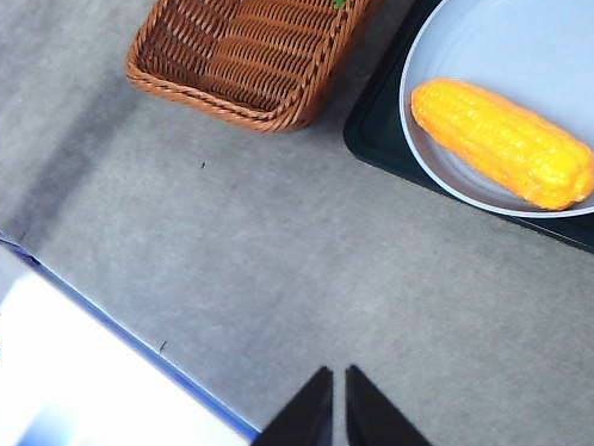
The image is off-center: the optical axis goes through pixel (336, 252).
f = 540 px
Query: Give me the signed offset of the yellow corn from the camera along each of the axes x right, y up, z forward, in millimetres.
Result: (97, 66, 315)
